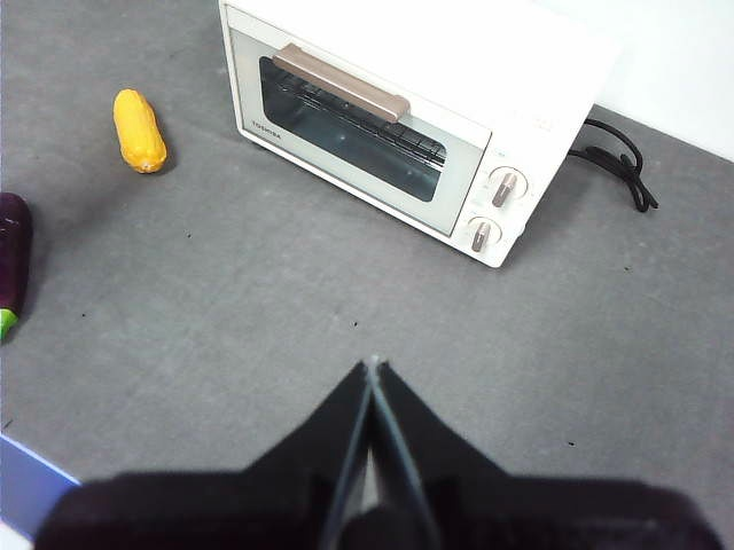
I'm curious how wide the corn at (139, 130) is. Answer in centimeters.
5 centimeters
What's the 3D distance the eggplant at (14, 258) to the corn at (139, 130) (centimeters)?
20 centimeters
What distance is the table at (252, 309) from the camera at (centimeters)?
55 centimeters
